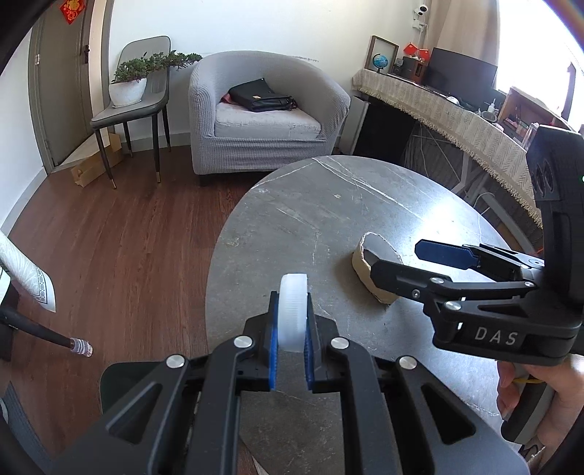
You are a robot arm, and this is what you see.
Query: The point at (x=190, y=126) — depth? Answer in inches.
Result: 30.3
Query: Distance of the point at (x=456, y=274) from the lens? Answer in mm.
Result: 195
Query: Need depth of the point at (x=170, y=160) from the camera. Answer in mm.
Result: 1204
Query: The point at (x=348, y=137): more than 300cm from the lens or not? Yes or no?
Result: no
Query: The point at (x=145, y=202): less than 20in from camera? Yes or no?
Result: no
